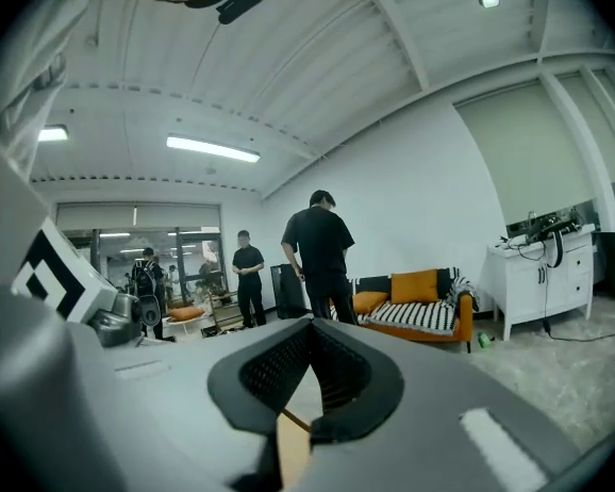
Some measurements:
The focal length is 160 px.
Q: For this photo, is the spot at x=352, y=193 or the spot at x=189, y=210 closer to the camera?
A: The spot at x=352, y=193.
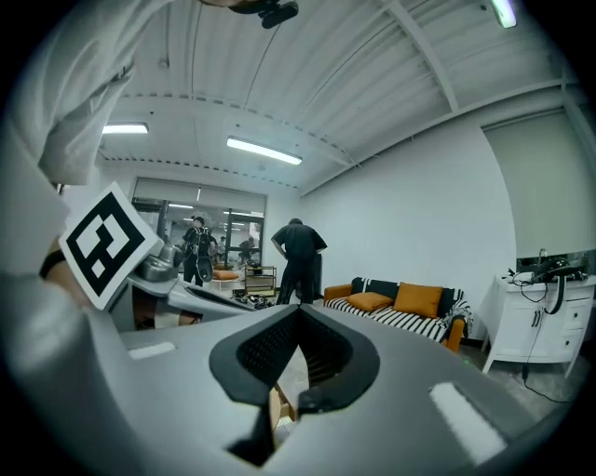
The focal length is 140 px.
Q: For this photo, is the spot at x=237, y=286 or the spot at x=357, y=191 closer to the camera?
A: The spot at x=357, y=191.
